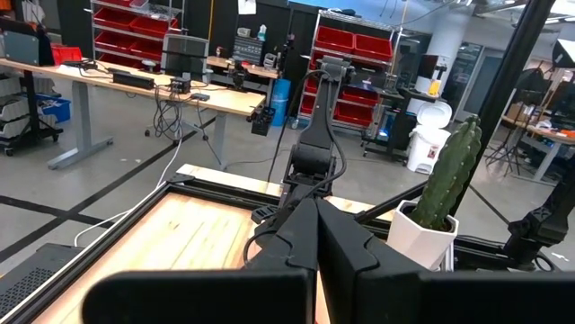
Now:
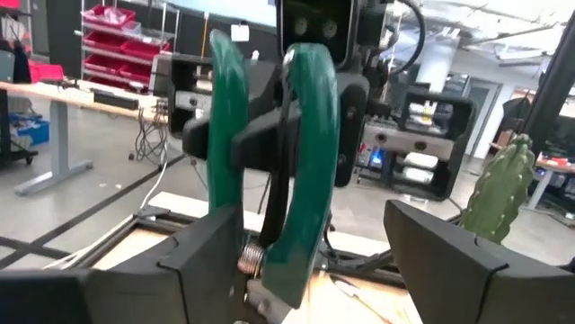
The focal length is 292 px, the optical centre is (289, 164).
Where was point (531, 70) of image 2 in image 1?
[550, 38]
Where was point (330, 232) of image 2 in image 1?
[327, 196]
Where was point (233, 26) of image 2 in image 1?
[240, 0]
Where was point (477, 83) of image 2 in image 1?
[491, 52]
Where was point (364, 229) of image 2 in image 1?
[365, 198]
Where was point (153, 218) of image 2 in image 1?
[182, 184]
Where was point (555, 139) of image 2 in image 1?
[568, 111]
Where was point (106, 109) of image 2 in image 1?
[124, 88]
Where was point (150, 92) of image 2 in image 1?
[162, 70]
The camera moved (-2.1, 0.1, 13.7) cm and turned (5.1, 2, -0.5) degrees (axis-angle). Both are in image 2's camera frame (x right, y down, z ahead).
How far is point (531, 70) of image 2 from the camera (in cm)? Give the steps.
Same point in image 1: (550, 38)
Lens distortion: small
With the camera's turn undone = (550, 38) rotated by (-5.1, -2, 0.5) degrees = (525, 73)
Parallax in x = 525 - 531 = -6 px, too small to triangulate
Depth by eye ~ 465.4 cm
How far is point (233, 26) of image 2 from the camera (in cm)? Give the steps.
Same point in image 1: (240, 0)
Lens distortion: small
With the camera's turn undone = (240, 0) rotated by (-5.1, -2, 0.5) degrees = (233, 31)
Parallax in y = 31 - 26 = 5 px, too small to triangulate
Depth by eye ~ 471.3 cm
